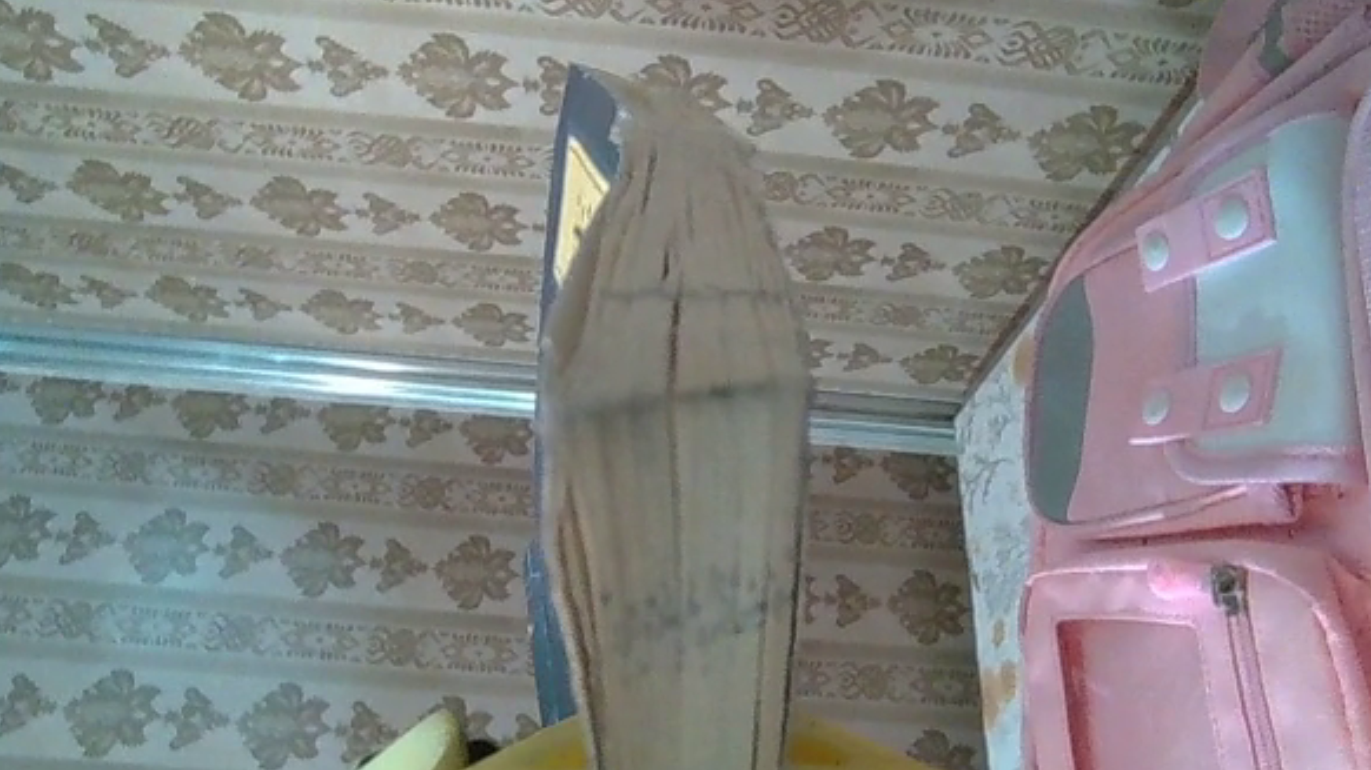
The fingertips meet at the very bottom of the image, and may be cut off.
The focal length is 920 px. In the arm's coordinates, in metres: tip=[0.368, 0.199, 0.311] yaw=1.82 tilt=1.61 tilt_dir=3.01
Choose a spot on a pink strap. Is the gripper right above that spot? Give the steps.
Pink strap: at (1214, 396)
Going straight down, the gripper lands: right of the picture
Offset right in the picture ≈ 0.045 m (measured in the arm's xy plane; from this camera angle, the point appears left of the landing spot)
Offset up in the picture ≈ 0.207 m
Picture right, in the arm's axes = (cos(yaw), sin(yaw)) = (cos(1.82), sin(1.82)) = (-0.247, 0.969)
Picture up, in the arm's axes = (-sin(yaw), cos(yaw)) = (-0.969, -0.247)
Move = offset right · picture right + offset up · picture up = 0.045 · (-0.247, 0.969) + 0.207 · (-0.969, -0.247) = (-0.212, -0.008) m
Target = tip + move = (0.368, 0.199) + (-0.212, -0.008) = (0.156, 0.191) m
Distance to move = √((-0.212)² + (-0.008)²) = 0.212 m
Lined up (within 0.02 m)? 0.212 ≥ 0.02, so no
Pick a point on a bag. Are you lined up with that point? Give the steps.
Bag: at (1223, 596)
Going straight down, the gripper lands: right of the picture
Offset right in the picture ≈ -0.015 m
Offset up in the picture ≈ 0.177 m
Picture right, in the arm's axes = (cos(yaw), sin(yaw)) = (cos(1.82), sin(1.82)) = (-0.247, 0.969)
Picture up, in the arm's axes = (-sin(yaw), cos(yaw)) = (-0.969, -0.247)
Move = offset right · picture right + offset up · picture up = -0.015 · (-0.247, 0.969) + 0.177 · (-0.969, -0.247) = (-0.168, -0.058) m
Target = tip + move = (0.368, 0.199) + (-0.168, -0.058) = (0.200, 0.141) m
Distance to move = √((-0.168)² + (-0.058)²) = 0.178 m
Lined up (within 0.02 m)? 0.178 ≥ 0.02, so no
